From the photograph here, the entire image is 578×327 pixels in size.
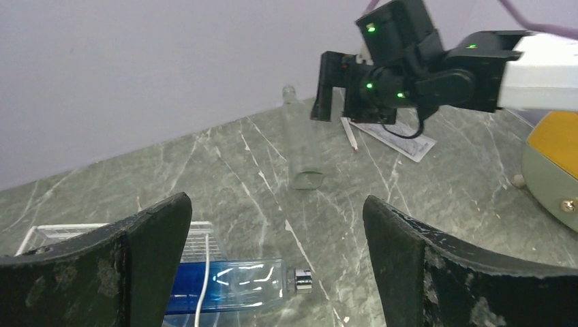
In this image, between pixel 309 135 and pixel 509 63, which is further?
pixel 309 135

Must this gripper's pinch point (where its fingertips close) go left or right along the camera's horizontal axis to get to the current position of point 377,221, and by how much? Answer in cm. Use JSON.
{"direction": "right", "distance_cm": 4.5}

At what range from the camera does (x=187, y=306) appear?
0.345 metres

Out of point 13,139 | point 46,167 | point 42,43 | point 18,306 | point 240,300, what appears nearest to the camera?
point 18,306

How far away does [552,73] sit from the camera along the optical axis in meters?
0.245

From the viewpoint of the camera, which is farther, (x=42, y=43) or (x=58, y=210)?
(x=58, y=210)

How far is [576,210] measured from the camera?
0.456 meters

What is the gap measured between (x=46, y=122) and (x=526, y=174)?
32.76 inches

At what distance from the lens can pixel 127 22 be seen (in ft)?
1.457

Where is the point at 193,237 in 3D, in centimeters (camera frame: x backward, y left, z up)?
(-34.3, 11.0, -8.4)

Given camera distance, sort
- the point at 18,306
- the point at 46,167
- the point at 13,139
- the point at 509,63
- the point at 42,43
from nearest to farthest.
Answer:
the point at 18,306, the point at 509,63, the point at 42,43, the point at 13,139, the point at 46,167

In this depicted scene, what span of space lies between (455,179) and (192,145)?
52.4cm

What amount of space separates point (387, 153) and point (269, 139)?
0.800ft

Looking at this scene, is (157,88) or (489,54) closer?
(489,54)

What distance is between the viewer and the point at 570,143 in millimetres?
435

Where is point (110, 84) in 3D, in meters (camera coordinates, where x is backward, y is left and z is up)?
(-0.493, 0.302, 0.137)

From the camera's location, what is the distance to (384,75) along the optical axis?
36.2 cm

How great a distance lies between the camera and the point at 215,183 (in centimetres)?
54.6

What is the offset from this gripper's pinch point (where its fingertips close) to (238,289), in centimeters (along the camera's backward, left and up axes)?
(-20.9, 5.5, -13.4)

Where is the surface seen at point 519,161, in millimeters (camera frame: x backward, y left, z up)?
(-588, -467, 7)

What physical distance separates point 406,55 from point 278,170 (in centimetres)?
31.5

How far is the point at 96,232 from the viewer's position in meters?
0.092

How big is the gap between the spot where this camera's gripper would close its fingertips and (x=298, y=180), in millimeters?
405

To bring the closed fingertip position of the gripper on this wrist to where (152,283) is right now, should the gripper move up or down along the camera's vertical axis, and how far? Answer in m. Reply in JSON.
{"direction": "down", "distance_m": 0.025}

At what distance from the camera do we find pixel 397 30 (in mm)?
320

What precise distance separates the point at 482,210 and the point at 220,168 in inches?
19.00

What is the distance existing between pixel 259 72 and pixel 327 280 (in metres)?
0.417
